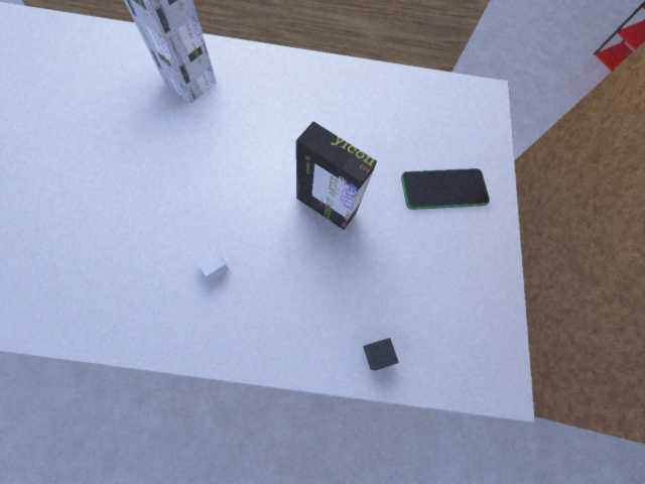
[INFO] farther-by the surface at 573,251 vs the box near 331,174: 24.8 cm
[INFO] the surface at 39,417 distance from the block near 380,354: 128.1 cm
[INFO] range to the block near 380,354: 45.3 cm
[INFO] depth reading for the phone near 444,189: 57.6 cm
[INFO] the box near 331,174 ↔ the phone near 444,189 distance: 25.2 cm
